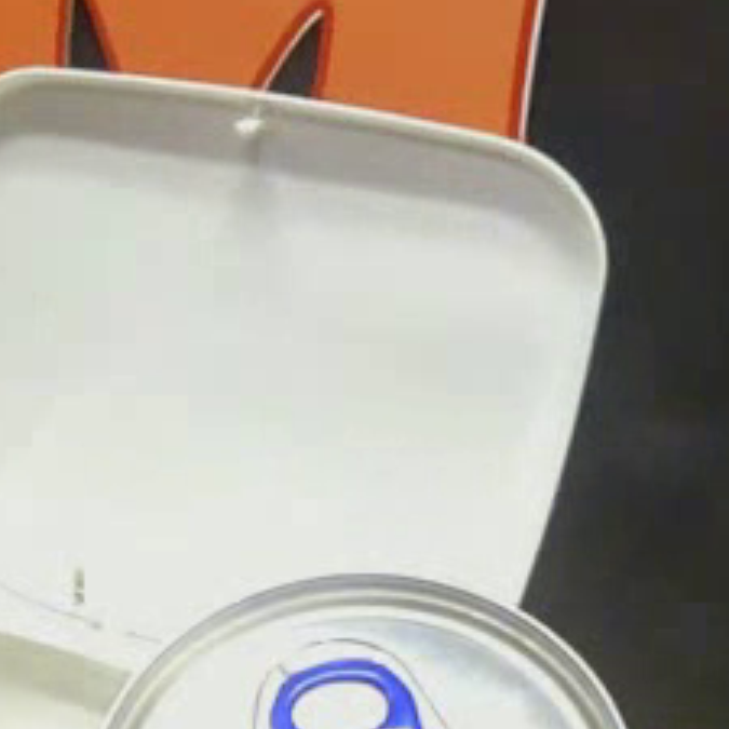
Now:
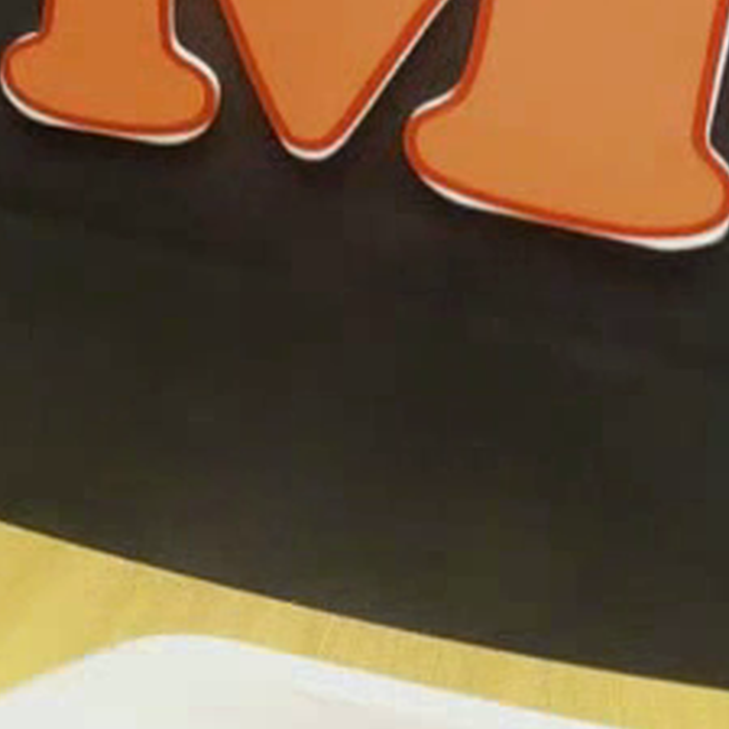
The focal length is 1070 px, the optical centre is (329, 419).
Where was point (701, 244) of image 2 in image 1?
hidden
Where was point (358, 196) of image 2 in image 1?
hidden
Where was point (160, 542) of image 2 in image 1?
hidden
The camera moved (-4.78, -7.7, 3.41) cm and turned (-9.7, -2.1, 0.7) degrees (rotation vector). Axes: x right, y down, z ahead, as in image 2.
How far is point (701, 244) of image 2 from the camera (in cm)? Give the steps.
Match in image 1: hidden, so can't triangulate
Estimated depth ~ 41.1 cm
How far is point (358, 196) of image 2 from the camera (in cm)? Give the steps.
Match in image 1: hidden, so can't triangulate
Estimated depth ~ 44.4 cm
